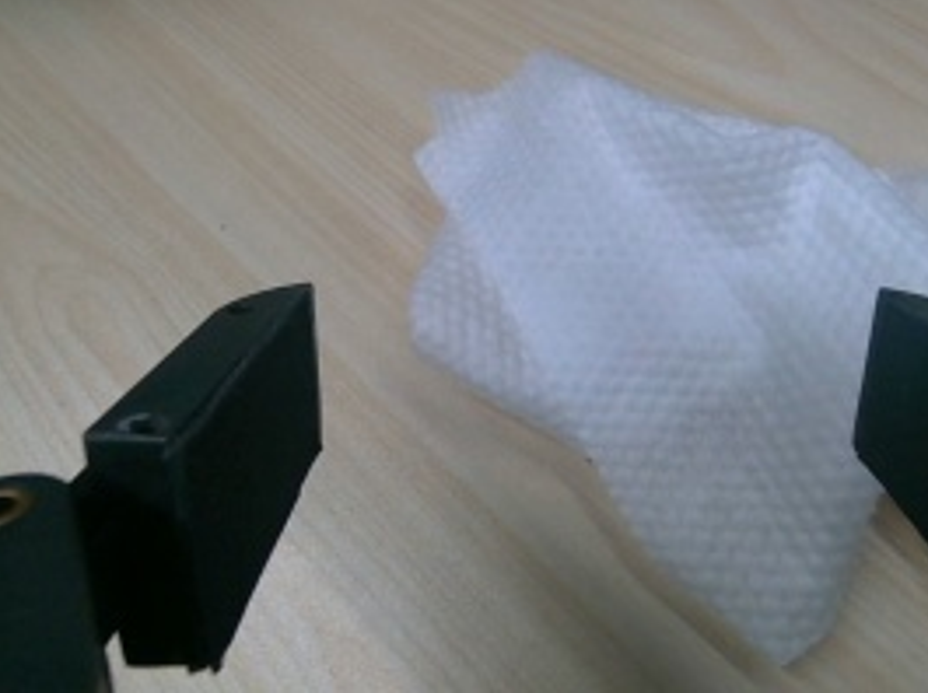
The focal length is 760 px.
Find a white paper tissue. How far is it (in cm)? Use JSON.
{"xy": [670, 246], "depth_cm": 15.8}
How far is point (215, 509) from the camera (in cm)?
6.7
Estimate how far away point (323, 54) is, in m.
0.219
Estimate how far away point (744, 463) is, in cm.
14.1
